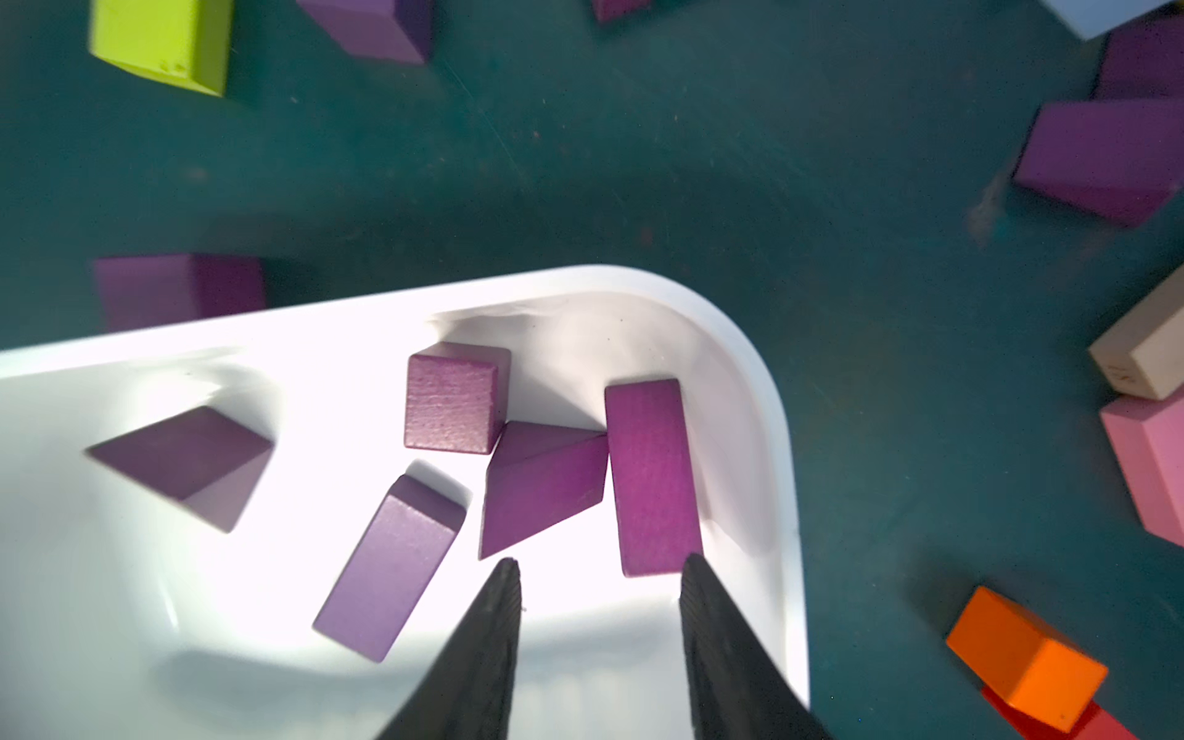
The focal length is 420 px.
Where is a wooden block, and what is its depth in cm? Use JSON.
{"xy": [1021, 656], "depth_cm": 16.4}
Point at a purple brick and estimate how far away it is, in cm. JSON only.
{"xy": [380, 587], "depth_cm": 15.5}
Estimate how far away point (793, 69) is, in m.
0.158
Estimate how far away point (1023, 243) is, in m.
0.170
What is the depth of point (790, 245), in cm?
16.6
